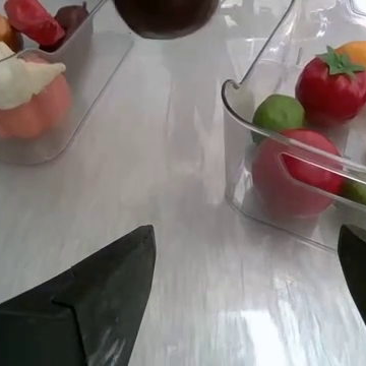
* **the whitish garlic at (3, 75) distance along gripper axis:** 0.12 m.
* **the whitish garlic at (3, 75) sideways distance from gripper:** Left by 0.15 m.
